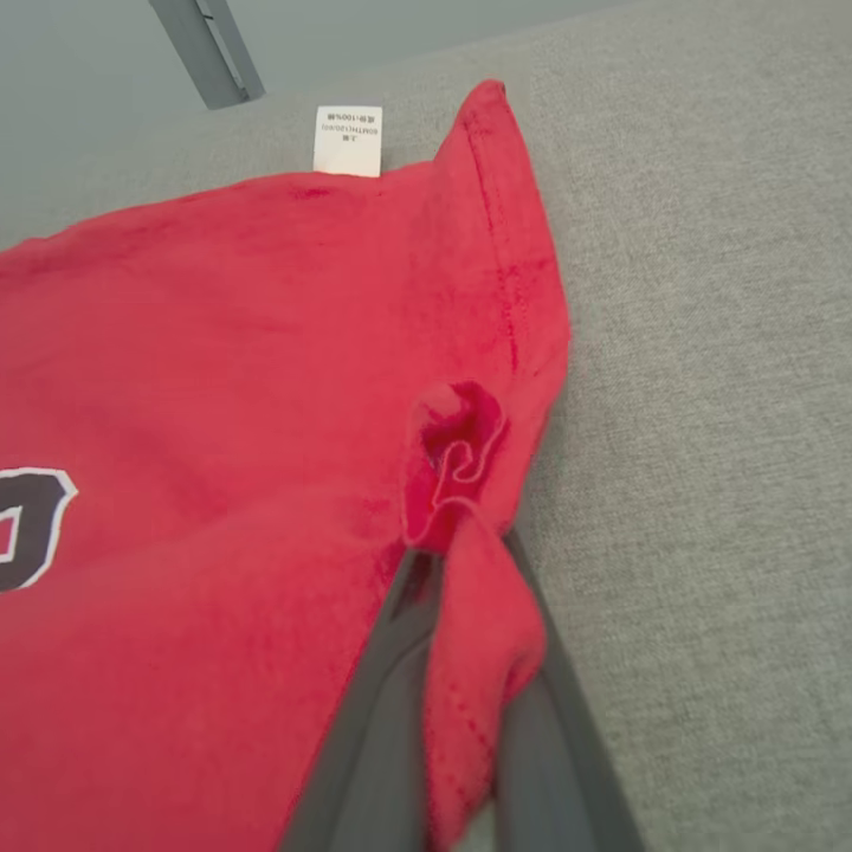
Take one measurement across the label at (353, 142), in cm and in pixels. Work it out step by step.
Physical span ≈ 2.5 cm
Edges: (315, 142), (381, 142)
Span in the image = 381 − 315 = 66 px
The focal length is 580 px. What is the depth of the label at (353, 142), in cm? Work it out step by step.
Depth = focal length × physical span ÷ span in the image = 580 × 2.5 ÷ 66 = 22.0 cm
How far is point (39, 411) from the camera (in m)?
0.173
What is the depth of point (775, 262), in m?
0.170
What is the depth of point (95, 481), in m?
0.153
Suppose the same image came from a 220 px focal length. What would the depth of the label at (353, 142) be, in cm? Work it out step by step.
Depth = focal length × physical span ÷ span in the image = 220 × 2.5 ÷ 66 = 8.3 cm
